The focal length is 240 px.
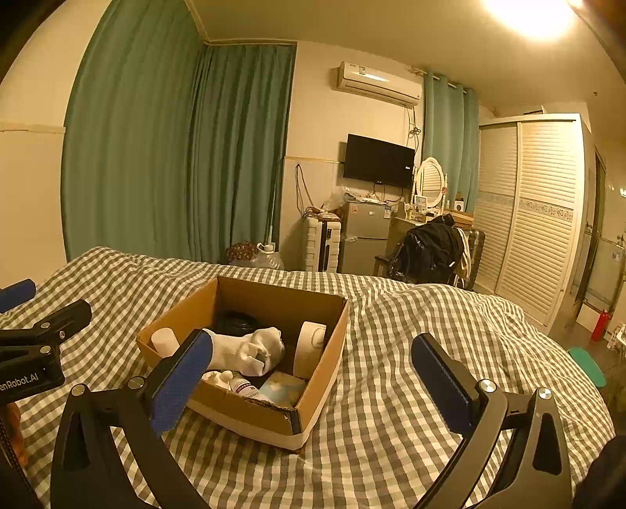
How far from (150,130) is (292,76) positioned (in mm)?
1482

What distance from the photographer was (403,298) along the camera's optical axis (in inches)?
16.69

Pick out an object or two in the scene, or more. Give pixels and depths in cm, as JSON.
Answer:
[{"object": "white cylinder", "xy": [164, 341], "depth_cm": 23.8}, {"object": "tape roll", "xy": [311, 349], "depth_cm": 27.7}, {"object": "white sock", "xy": [251, 350], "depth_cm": 28.5}, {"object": "small bottle", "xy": [243, 387], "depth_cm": 26.0}, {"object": "pale blue packet", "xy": [284, 387], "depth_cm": 27.2}]

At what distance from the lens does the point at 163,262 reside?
522 mm

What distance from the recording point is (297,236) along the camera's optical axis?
2.30 meters

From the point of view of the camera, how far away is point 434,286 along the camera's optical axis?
432mm

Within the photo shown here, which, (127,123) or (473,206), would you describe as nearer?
(127,123)

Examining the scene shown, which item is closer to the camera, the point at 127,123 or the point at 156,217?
the point at 127,123

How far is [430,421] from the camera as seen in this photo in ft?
0.65

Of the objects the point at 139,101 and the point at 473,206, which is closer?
the point at 139,101

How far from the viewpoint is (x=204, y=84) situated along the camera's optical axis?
169.5 centimetres

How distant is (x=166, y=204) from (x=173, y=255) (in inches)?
17.66

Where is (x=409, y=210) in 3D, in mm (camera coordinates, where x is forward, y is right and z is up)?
(2153, 934, 508)

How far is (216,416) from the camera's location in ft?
0.67

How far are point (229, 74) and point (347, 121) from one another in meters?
1.30

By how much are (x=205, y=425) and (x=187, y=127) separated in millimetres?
2363

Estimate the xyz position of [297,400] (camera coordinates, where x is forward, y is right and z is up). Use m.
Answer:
(0.258, -0.019, -0.166)

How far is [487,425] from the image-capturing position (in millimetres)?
45
